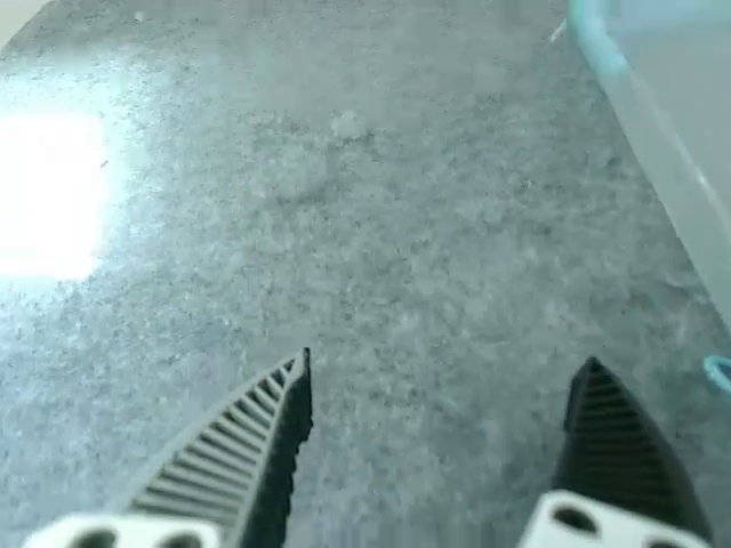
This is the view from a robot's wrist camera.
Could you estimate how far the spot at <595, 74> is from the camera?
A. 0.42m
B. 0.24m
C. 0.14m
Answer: B. 0.24m
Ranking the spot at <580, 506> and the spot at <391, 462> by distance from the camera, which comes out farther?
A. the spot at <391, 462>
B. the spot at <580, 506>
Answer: A. the spot at <391, 462>
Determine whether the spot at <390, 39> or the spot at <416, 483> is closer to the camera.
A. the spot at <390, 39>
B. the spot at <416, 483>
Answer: B. the spot at <416, 483>
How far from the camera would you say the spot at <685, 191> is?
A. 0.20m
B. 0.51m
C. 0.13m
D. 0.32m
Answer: A. 0.20m
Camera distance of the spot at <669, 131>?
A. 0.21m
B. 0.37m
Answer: A. 0.21m
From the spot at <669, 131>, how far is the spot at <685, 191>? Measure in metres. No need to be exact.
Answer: 0.03m
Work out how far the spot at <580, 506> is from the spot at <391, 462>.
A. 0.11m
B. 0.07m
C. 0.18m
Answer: A. 0.11m
